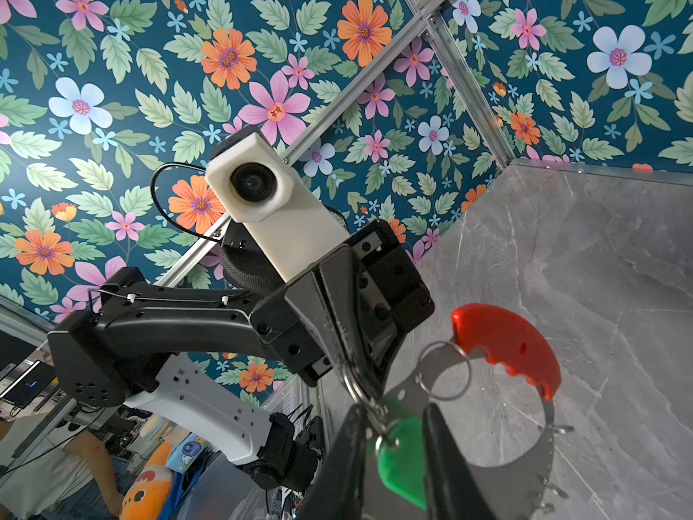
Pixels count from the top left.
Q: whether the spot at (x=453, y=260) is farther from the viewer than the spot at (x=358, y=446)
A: Yes
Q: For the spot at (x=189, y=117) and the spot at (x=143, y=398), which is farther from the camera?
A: My answer is the spot at (x=189, y=117).
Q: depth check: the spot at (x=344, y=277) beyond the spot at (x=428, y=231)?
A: No
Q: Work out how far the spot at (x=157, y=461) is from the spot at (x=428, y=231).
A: About 100.2 cm.
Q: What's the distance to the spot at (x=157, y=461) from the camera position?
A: About 94.6 cm from the camera.
